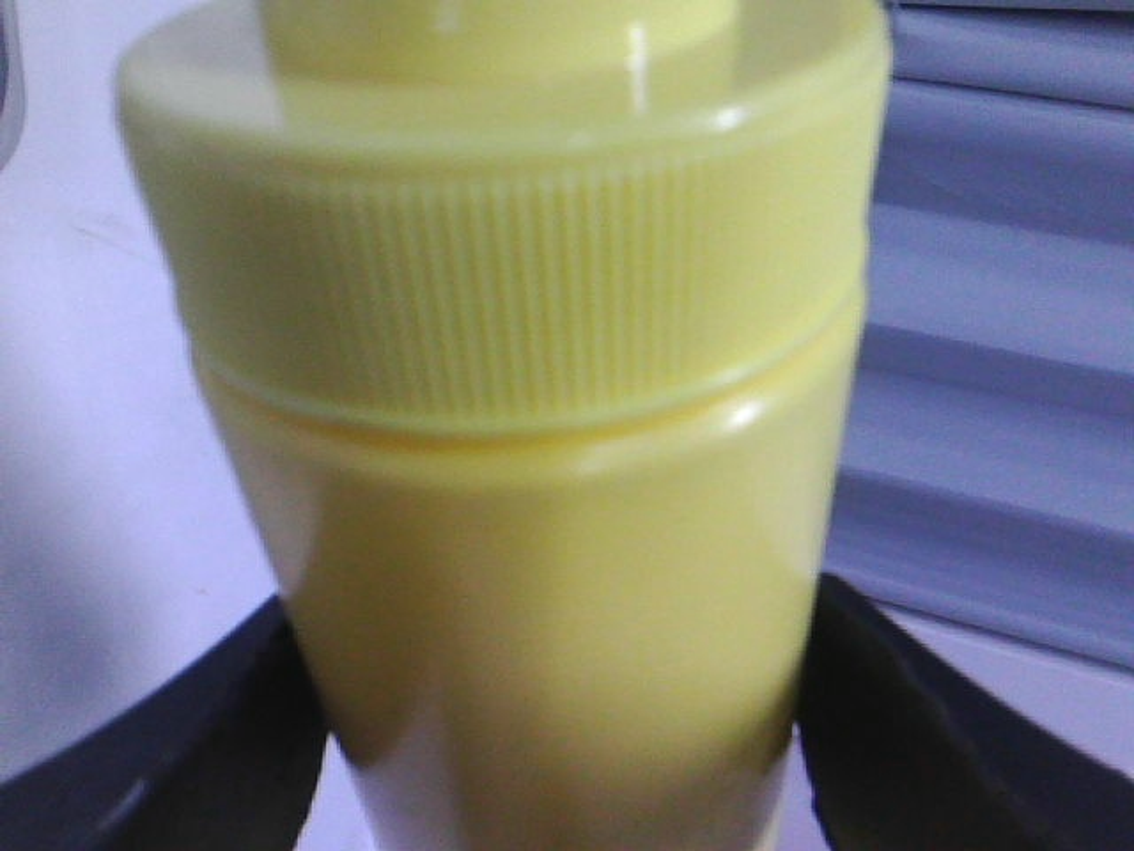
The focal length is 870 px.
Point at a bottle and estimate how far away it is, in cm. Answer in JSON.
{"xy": [518, 261], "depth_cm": 5.7}
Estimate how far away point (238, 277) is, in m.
0.06
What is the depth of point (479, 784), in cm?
8.7
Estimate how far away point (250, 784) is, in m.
0.09
